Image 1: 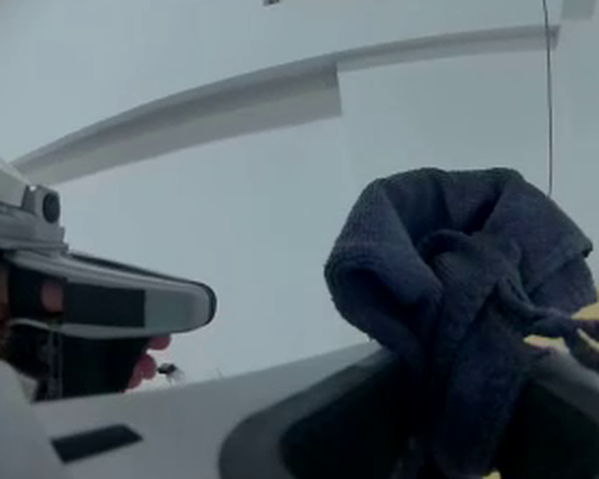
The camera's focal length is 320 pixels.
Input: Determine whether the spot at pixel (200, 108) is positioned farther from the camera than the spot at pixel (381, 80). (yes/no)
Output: Yes
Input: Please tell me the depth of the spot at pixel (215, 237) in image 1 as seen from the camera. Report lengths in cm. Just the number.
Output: 130.7
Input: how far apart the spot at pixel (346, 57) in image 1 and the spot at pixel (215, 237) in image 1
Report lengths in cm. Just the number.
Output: 80.6
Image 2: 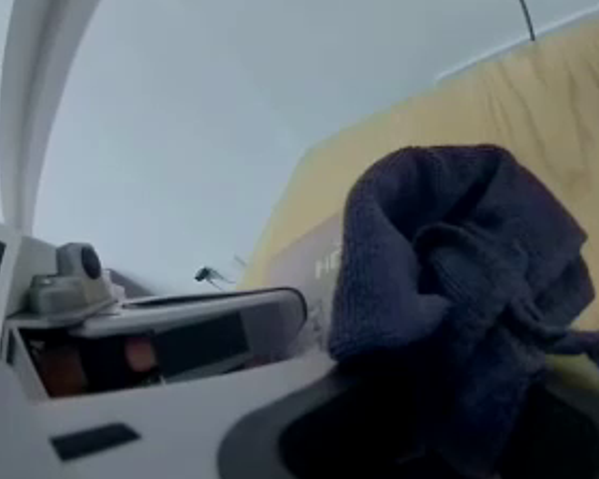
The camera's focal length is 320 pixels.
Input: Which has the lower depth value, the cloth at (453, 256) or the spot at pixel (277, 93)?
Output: cloth at (453, 256)
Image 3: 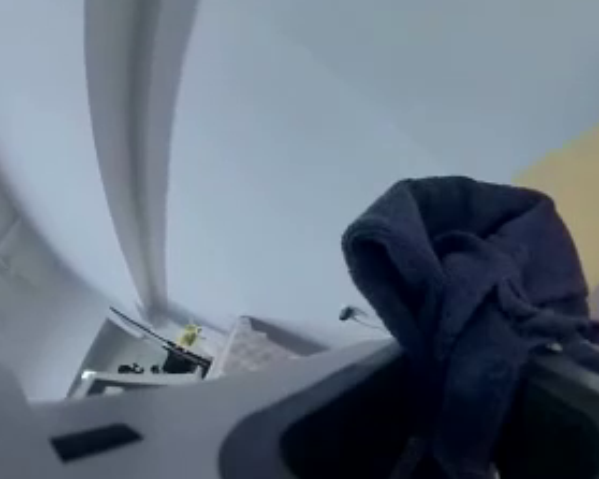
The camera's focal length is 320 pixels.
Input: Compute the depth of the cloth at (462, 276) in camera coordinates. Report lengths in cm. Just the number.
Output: 8.5
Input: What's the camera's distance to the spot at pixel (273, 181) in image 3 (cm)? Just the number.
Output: 93.0
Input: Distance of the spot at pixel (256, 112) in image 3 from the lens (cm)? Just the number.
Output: 75.5
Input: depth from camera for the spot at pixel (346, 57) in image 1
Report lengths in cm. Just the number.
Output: 83.1
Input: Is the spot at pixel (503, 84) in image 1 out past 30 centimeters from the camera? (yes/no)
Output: Yes
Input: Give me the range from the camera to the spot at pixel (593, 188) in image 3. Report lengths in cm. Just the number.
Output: 19.0
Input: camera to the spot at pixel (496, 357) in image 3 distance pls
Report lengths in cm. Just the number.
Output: 7.4
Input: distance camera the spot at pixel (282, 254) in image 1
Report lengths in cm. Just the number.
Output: 119.8
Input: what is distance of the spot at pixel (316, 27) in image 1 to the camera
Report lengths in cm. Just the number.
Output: 81.2
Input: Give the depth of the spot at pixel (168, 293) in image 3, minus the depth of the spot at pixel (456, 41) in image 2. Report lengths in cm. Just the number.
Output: 233.5
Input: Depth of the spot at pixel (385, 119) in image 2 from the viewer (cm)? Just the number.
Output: 39.6
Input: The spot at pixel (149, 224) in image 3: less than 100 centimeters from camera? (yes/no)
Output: No
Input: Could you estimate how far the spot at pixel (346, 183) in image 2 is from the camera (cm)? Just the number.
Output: 35.6
